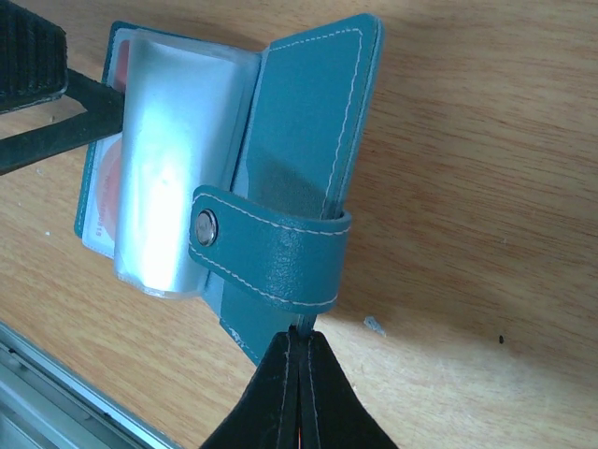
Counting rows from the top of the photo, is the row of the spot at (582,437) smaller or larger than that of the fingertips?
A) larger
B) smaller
A)

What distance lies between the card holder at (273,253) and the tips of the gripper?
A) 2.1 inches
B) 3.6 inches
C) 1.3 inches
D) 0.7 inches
C)

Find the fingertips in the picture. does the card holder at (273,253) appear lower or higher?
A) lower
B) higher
B)

